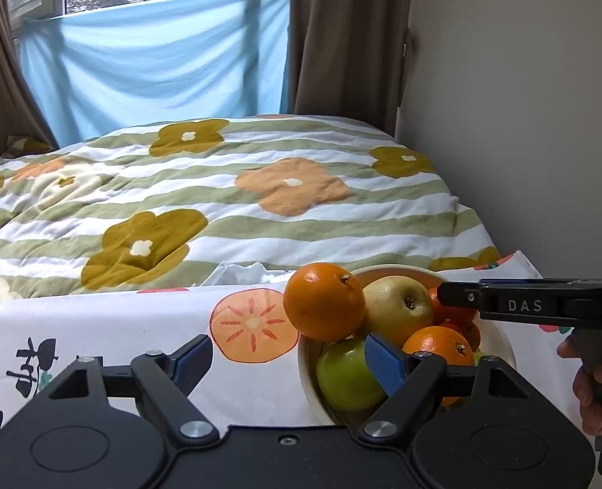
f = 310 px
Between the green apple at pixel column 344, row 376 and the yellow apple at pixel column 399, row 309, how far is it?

0.065 m

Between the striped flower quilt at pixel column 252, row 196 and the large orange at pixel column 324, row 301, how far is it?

0.579 m

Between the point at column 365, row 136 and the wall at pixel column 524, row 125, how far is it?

0.594 m

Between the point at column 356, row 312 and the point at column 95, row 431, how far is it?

0.188 m

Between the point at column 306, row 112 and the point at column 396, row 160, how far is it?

0.578 m

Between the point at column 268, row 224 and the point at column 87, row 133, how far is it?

1.241 m

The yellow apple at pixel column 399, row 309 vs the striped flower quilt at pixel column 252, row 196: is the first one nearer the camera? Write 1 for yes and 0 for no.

1

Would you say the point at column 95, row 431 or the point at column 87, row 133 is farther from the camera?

the point at column 87, row 133

